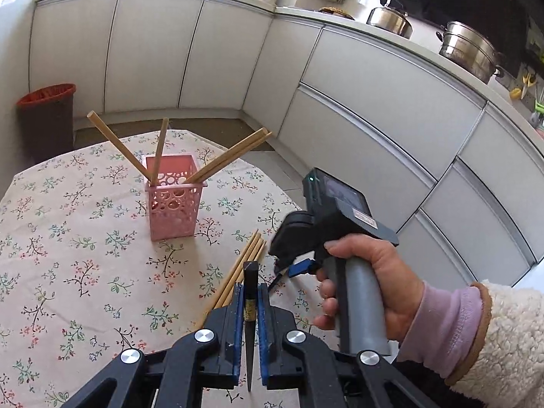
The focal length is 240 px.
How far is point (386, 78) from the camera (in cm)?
58.1
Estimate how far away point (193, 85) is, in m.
1.034
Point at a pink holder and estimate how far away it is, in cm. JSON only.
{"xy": [174, 201], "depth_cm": 28.0}
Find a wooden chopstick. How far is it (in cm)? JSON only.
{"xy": [93, 118], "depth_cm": 15.2}
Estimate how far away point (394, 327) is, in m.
0.153
